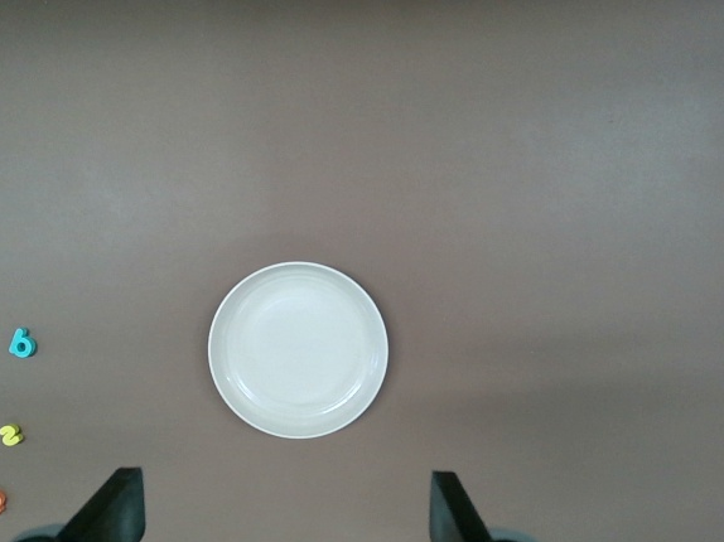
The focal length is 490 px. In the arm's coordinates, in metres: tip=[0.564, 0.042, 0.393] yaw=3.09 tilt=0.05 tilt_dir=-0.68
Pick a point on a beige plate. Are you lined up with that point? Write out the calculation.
Beige plate: at (298, 349)
Spot straight below the gripper: (324, 327)
Gap right in the picture ~ -0.030 m
Gap up in the picture ~ -0.027 m
Picture right, in the arm's axes = (cos(yaw), sin(yaw)) = (cos(3.09), sin(3.09)) = (-0.999, 0.052)
Picture up, in the arm's axes = (-sin(yaw), cos(yaw)) = (-0.052, -0.999)
Move = gap right * picture right + gap up * picture up = -0.030 * (-0.999, 0.052) + (-0.027) * (-0.052, -0.999) = (0.031, 0.025) m
Goal = tip + move = (0.564, 0.042) + (0.031, 0.025) = (0.595, 0.067) m
Distance to move = sqrt(0.031**2 + 0.025**2) = 0.040 m
Lined up (within 0.02 m)? 0.040 >= 0.02, so no
